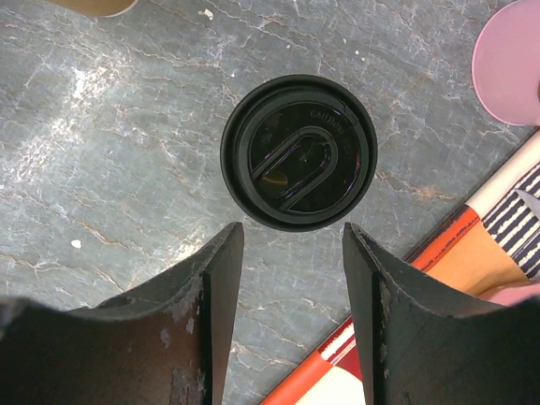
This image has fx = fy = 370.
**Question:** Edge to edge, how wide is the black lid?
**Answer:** 86 mm

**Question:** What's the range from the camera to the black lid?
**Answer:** 192 mm

